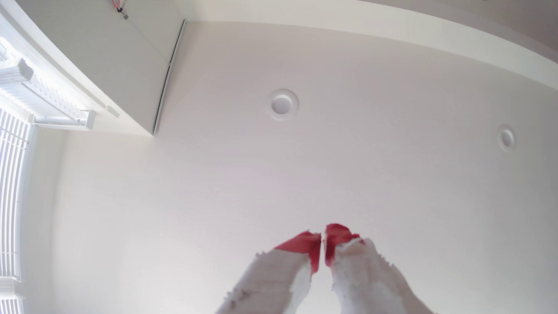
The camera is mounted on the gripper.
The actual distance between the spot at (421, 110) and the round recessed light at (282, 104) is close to 0.54m.
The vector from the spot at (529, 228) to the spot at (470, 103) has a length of 0.62m.
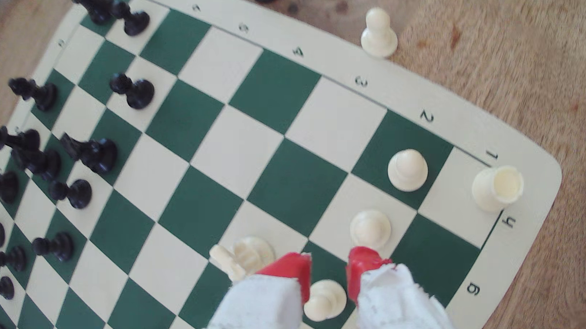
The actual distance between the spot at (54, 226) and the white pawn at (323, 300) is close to 0.18m.
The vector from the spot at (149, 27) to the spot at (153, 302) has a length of 0.16m.
